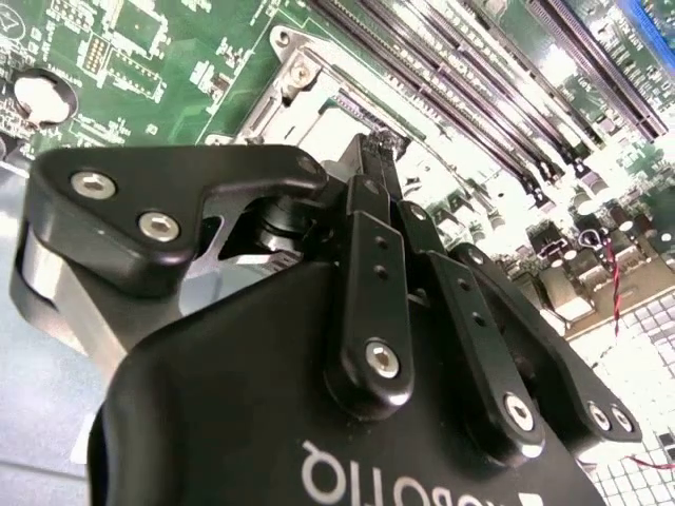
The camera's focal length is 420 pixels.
The point at (x=283, y=52) lies at roughly 16.1 cm from the camera.
Comparing how far the point at (x=569, y=369) and the point at (x=146, y=37) are from the camera, the nearer is the point at (x=569, y=369).
The vector from the point at (x=569, y=369) to the point at (x=625, y=135) has a length of 14.1 cm.
The distance of the point at (x=146, y=37) from the point at (x=380, y=470) is about 17.0 cm.
The point at (x=589, y=393) lies at a distance from the point at (x=283, y=52) of about 15.0 cm.
